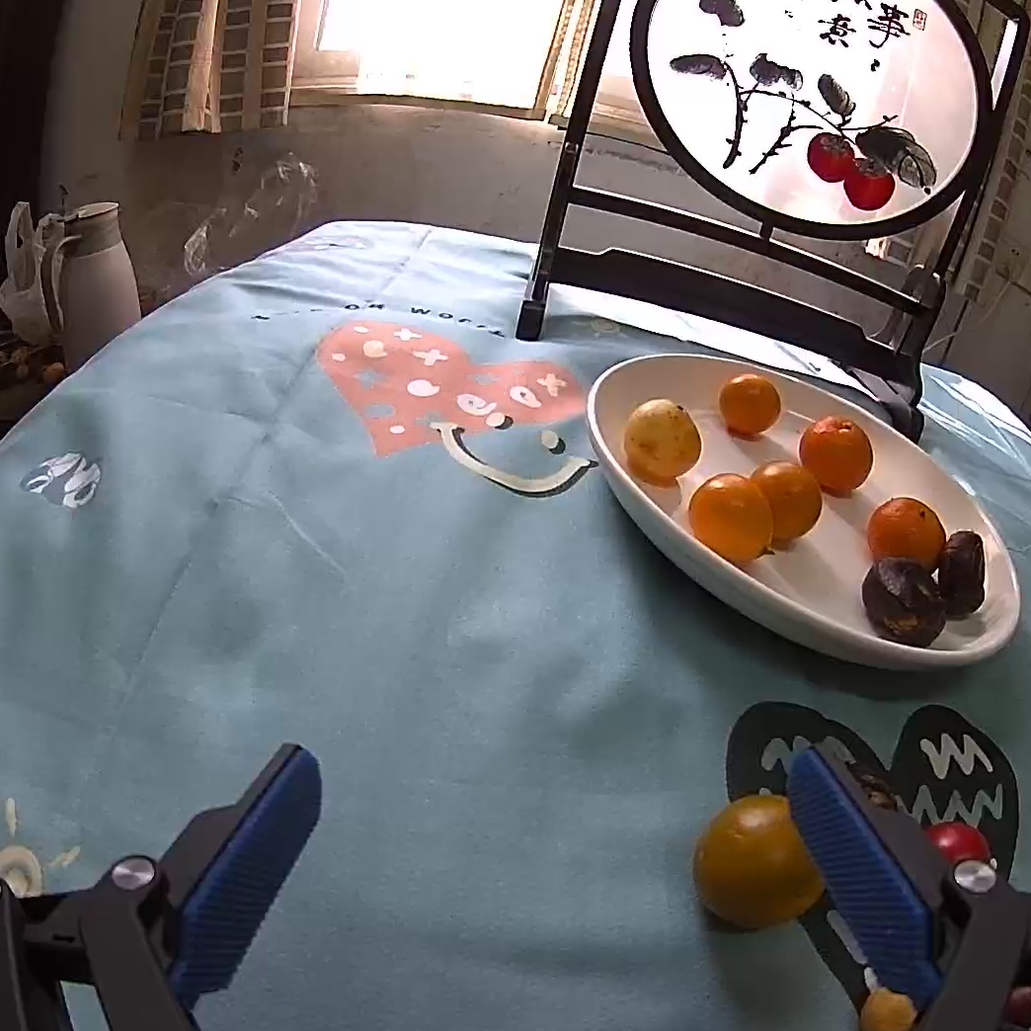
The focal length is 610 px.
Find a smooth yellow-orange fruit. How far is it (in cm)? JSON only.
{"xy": [730, 515], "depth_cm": 24.1}
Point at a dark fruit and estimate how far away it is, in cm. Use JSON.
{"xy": [900, 595], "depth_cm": 22.9}
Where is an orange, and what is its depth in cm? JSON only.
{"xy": [757, 876], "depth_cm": 13.3}
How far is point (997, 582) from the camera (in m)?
0.268
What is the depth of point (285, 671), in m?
0.176
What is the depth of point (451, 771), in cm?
16.7
